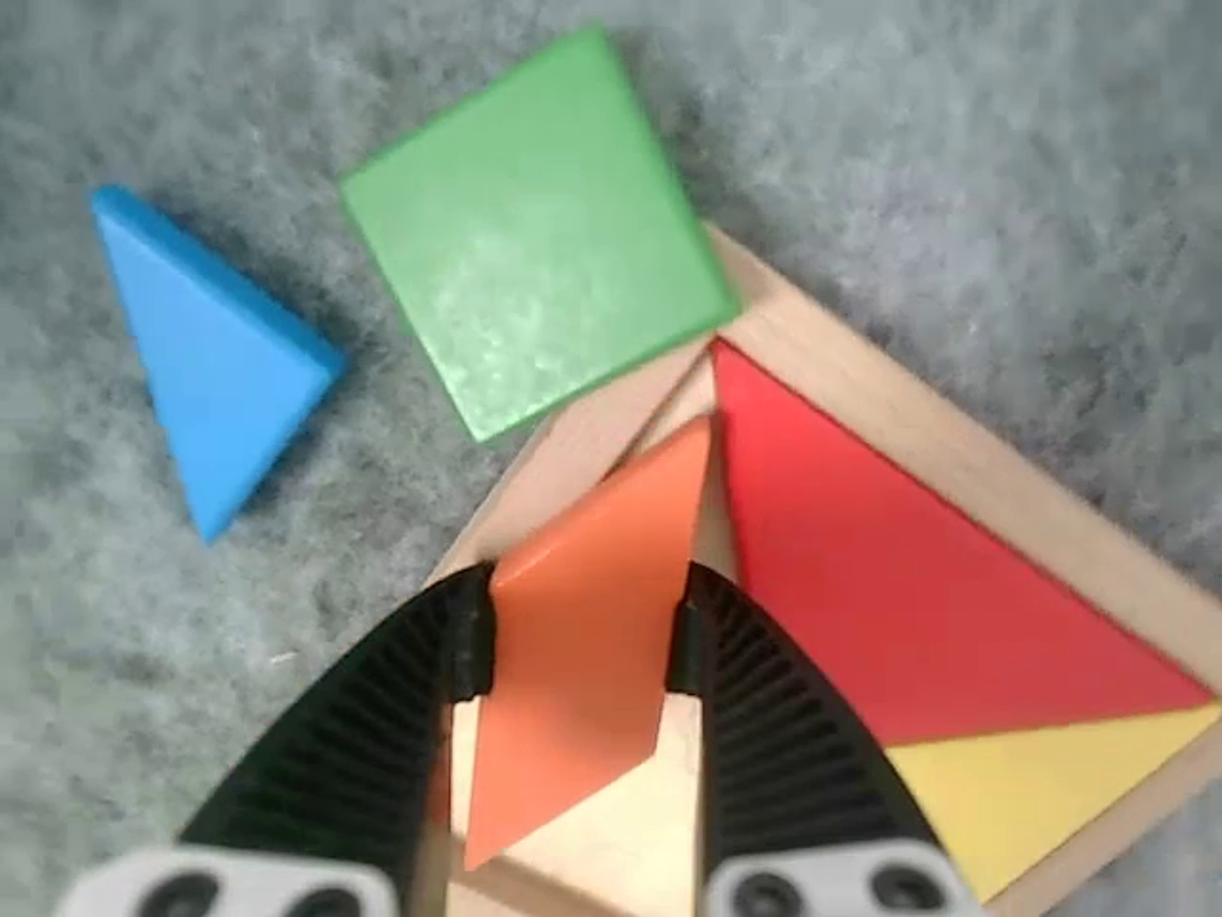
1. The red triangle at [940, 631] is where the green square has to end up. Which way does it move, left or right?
right
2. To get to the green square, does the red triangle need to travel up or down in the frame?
up
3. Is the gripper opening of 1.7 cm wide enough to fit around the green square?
no
